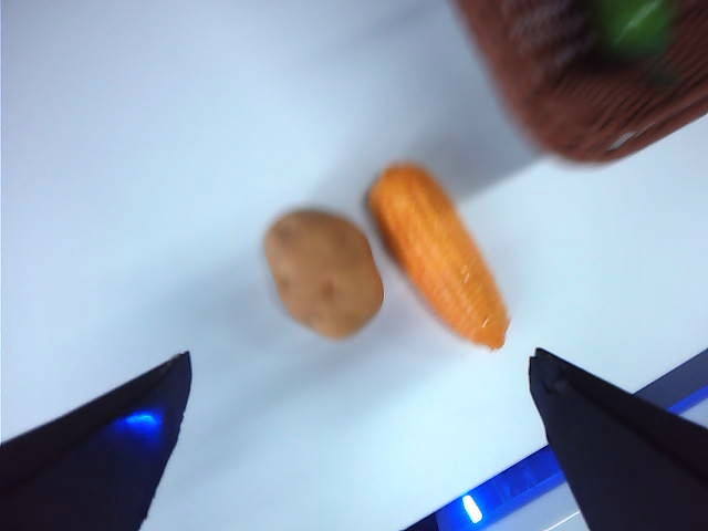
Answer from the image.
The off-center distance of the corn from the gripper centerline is 1.5 in to the right.
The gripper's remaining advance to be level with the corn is 6.8 in.
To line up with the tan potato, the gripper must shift left.
